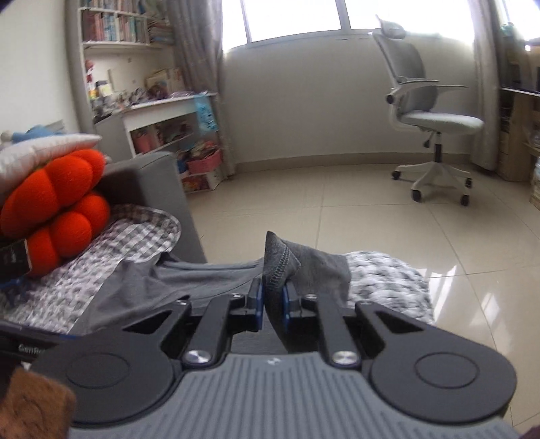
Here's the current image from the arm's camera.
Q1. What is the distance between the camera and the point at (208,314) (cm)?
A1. 8.1

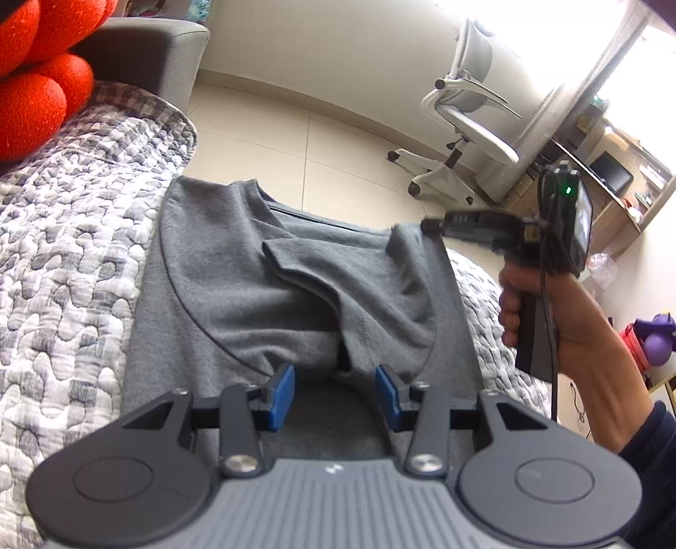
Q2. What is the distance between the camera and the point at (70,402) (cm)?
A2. 12.6

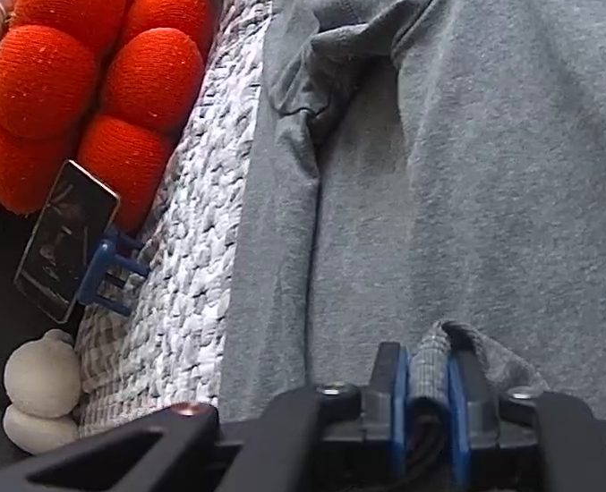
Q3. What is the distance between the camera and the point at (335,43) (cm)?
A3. 29.4

